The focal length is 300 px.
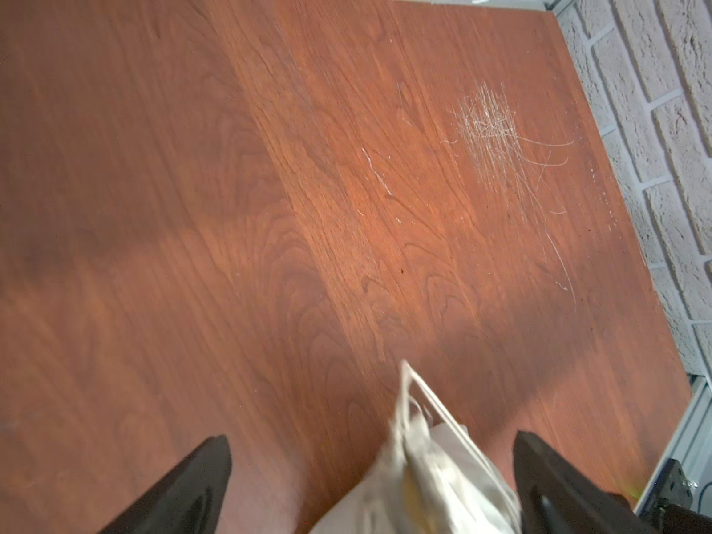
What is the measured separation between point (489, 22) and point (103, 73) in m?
0.475

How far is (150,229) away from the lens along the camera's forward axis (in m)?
0.226

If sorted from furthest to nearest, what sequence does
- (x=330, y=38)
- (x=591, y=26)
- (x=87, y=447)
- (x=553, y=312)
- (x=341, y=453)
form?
1. (x=591, y=26)
2. (x=553, y=312)
3. (x=330, y=38)
4. (x=341, y=453)
5. (x=87, y=447)

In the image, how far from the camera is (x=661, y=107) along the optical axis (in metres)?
0.474

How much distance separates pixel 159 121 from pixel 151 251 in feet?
0.313

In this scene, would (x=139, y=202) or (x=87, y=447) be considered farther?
(x=139, y=202)

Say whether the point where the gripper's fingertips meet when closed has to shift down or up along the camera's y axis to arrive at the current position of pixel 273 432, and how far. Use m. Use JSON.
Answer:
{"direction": "down", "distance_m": 0.067}

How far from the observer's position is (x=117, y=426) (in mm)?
198

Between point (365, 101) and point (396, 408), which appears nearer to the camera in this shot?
point (396, 408)

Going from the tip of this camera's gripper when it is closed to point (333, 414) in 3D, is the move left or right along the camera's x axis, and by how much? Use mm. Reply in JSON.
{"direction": "left", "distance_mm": 24}

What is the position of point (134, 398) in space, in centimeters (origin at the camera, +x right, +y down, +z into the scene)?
(-14.5, 8.1, 20.4)

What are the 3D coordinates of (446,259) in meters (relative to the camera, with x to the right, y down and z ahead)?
(0.101, -0.007, 0.328)

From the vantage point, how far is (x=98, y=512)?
187 millimetres

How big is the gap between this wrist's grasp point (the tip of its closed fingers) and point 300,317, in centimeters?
17.0

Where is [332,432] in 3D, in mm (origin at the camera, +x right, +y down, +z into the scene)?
(-19, 130, 248)

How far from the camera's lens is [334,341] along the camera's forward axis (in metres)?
0.263

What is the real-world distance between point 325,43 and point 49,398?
350mm

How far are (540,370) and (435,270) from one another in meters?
0.188

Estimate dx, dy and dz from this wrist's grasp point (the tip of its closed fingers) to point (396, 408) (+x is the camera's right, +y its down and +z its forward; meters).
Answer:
(0.031, 0.064, 0.166)

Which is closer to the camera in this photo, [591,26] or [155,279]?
[155,279]

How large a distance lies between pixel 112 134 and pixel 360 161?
7.68 inches

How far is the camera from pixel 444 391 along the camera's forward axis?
0.298m

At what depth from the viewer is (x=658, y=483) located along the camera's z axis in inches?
15.89

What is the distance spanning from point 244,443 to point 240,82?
27.7 cm

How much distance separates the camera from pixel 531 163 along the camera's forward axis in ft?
1.377

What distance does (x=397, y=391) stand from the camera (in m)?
0.277

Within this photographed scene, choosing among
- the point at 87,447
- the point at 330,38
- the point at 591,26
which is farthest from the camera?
the point at 591,26
